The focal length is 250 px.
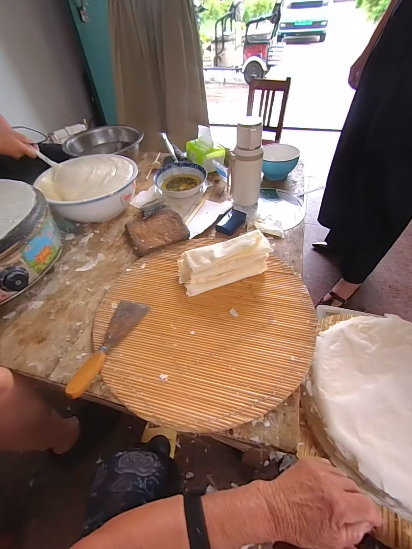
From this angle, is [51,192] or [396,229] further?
[396,229]

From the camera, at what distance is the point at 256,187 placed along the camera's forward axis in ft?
2.42

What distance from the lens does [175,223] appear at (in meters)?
0.68

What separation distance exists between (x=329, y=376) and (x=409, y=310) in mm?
767

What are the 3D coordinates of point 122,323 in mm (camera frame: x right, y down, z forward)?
(-165, 97, 491)

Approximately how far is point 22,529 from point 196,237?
0.89 metres

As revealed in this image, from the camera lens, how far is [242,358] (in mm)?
434

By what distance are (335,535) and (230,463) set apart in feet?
1.76

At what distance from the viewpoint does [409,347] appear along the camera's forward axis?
54.1cm

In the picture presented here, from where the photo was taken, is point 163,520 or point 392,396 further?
point 392,396

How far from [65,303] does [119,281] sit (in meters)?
0.12

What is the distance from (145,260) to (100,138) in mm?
687

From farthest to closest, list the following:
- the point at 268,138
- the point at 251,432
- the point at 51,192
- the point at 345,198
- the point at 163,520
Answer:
the point at 268,138 → the point at 345,198 → the point at 51,192 → the point at 251,432 → the point at 163,520

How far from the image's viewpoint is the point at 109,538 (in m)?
0.26

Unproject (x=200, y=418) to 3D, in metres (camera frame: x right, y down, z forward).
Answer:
(-0.008, 0.218, 0.377)

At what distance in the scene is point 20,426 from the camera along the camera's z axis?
479 millimetres

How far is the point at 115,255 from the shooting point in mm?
654

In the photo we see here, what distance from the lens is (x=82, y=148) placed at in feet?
3.19

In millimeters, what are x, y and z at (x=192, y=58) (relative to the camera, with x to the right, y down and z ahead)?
(-63, -991, 1142)

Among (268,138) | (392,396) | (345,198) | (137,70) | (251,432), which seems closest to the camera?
(251,432)

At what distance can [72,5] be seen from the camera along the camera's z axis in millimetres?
1376

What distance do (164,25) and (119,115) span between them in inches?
17.76

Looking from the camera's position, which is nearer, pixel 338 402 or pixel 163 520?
pixel 163 520
